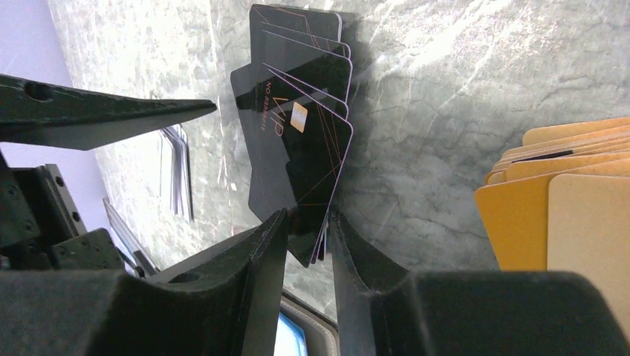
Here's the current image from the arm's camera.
(1) How far do I shift left or right to line up with the card at (512, 202) in centimetres? Round it. Answer in JSON. Count left as positive.
Solution: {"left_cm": -5}
(2) please estimate depth for the card at (512, 202)
(in centimetres) Round it. Answer in JSON.
Solution: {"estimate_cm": 8}
